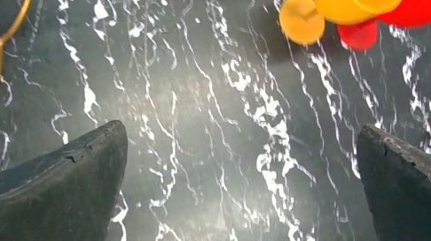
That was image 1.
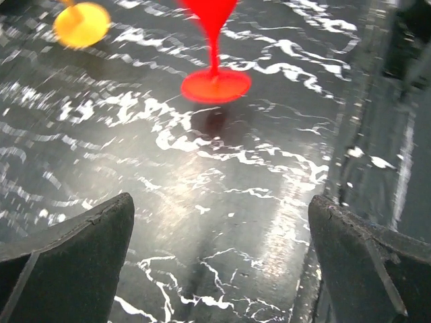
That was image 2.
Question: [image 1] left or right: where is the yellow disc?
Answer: Right

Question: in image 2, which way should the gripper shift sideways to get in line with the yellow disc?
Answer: Left

